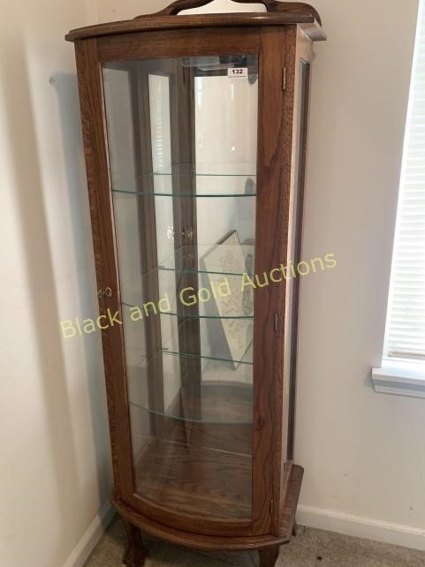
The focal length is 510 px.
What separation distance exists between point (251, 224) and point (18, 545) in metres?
1.08

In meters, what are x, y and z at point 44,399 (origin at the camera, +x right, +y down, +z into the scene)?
(-0.49, 0.34, 1.45)

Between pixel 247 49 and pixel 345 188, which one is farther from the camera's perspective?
pixel 345 188

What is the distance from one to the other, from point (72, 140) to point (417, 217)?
1.06m

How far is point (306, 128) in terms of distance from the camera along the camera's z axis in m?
1.45

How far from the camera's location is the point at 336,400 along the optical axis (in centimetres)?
172

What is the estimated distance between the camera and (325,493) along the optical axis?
6.01ft

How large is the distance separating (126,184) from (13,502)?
92cm

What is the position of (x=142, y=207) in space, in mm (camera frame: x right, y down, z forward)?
(-200, -215, 1443)

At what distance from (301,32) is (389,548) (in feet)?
5.49

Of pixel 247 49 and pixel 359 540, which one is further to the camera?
pixel 359 540

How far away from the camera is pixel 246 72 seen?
46.3 inches

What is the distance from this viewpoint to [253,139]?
123 cm

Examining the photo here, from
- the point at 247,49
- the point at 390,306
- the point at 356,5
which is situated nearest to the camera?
the point at 247,49

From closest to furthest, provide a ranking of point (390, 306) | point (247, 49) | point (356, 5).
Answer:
point (247, 49) → point (356, 5) → point (390, 306)

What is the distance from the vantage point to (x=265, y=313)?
4.26 feet

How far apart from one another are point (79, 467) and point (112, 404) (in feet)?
1.06

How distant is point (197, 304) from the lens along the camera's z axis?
1533mm

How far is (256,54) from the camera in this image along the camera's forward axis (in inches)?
44.3

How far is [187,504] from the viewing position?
1564 mm

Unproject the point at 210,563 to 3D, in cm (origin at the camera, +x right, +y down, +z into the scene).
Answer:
(-1, 96, 171)

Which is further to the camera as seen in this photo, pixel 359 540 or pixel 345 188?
pixel 359 540

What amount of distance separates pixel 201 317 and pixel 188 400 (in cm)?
30
